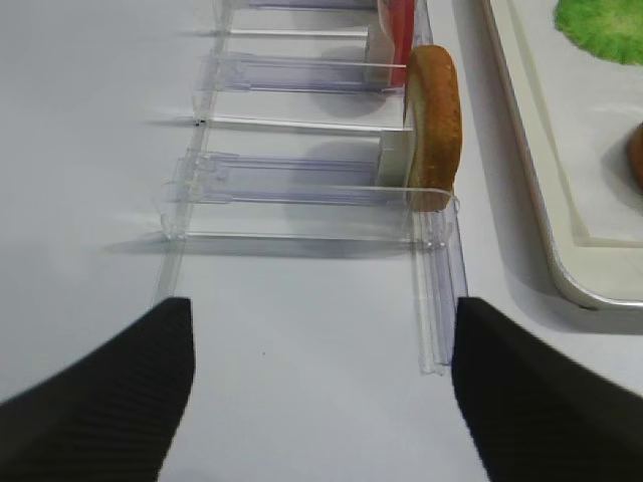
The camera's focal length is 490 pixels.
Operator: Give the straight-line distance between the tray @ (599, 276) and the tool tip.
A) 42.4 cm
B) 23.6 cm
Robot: B
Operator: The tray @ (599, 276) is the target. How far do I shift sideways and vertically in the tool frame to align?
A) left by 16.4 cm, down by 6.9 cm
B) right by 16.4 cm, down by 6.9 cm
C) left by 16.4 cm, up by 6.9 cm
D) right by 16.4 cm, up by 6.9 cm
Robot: B
